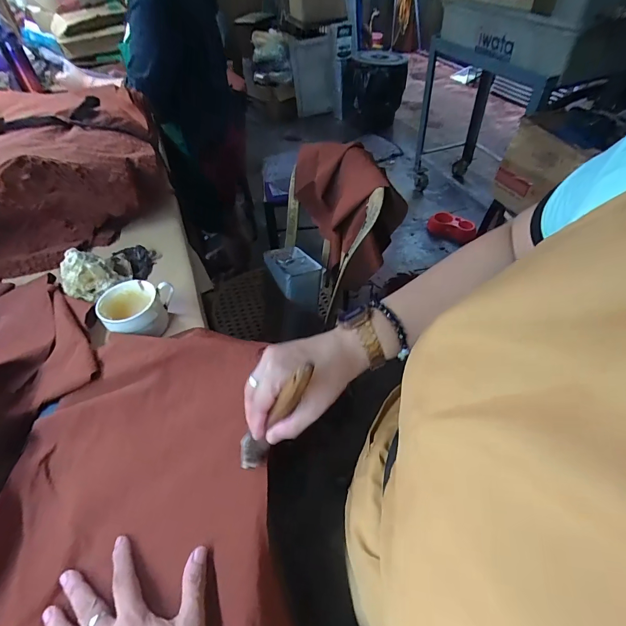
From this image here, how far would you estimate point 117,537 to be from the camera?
14.02 inches

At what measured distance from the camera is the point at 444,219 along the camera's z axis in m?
1.80

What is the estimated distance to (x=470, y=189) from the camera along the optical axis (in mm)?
1925

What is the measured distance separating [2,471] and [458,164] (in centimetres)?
219.9

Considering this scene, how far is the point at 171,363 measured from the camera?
0.47 m

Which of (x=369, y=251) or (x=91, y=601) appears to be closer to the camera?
(x=91, y=601)

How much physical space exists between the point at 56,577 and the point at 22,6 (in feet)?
5.89

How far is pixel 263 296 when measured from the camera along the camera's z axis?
112.4cm

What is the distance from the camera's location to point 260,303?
3.624 feet

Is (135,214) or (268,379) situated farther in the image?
(135,214)

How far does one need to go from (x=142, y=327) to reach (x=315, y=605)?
0.72 metres

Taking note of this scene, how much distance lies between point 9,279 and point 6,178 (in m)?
0.19

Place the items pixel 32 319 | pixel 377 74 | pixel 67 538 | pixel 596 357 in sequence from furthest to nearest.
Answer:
1. pixel 377 74
2. pixel 32 319
3. pixel 67 538
4. pixel 596 357

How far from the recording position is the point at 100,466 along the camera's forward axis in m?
0.40

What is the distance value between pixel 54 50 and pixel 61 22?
133 mm

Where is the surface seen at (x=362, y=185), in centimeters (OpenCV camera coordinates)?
(11.6, -29.5, 83.2)

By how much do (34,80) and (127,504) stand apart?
5.187 ft

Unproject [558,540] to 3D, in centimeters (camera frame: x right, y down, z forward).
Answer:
(8.8, 8.2, 12.9)

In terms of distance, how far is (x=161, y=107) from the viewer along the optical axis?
1.41 metres

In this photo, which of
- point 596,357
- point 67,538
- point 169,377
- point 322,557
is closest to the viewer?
point 596,357

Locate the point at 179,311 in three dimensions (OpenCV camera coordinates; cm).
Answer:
(-21.9, -0.2, 58.9)

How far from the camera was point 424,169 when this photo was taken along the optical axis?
2.02 metres

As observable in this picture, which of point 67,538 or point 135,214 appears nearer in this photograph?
point 67,538
